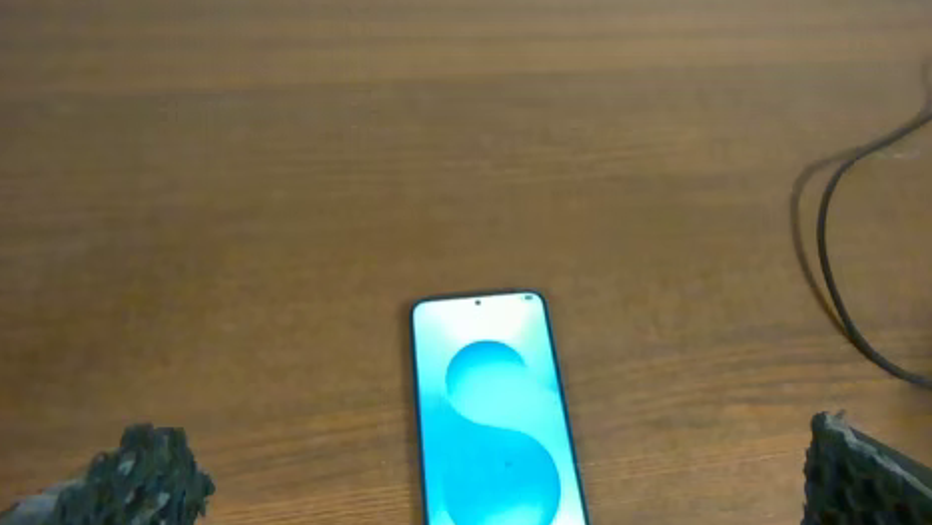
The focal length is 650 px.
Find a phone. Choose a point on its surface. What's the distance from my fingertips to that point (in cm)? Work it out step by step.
Where the fingertips would meet: pixel (500, 461), depth ≈ 9.5 cm
Phone: pixel (507, 522), depth ≈ 29.6 cm
Ahead = object depth − fingertip depth = 29.6 − 9.5 = 20.1 cm
Right of the fingertips ≈ 0.2 cm
Down from the fingertips ≈ 9.9 cm
Total distance = √(ahead² + right² + down²) = √(20.1² + 0.2² + 9.9²) = 22.4 cm
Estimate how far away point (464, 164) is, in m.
0.427
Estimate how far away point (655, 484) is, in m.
0.320
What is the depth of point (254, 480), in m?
0.305
